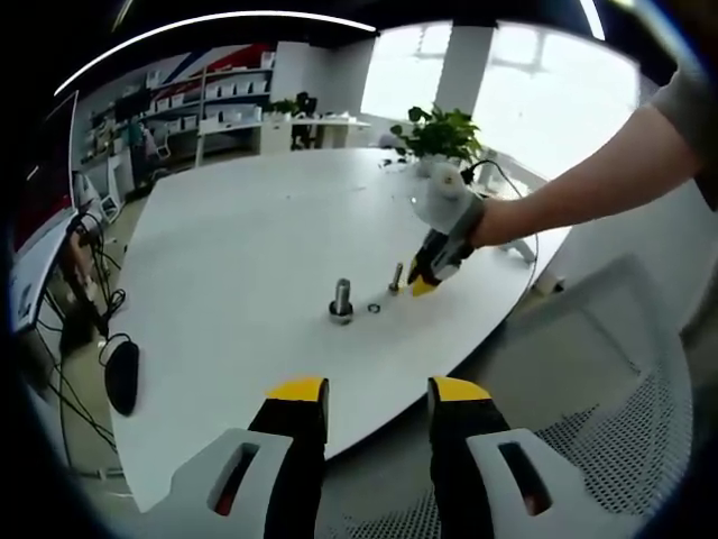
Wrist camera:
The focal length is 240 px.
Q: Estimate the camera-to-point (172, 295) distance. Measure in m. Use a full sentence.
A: The distance from the camera to point (172, 295) is 0.312 m.
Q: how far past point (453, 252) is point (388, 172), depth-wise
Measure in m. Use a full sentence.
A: The front-to-back separation from point (453, 252) back to point (388, 172) is 0.714 m.
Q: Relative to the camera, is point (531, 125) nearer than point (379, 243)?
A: no
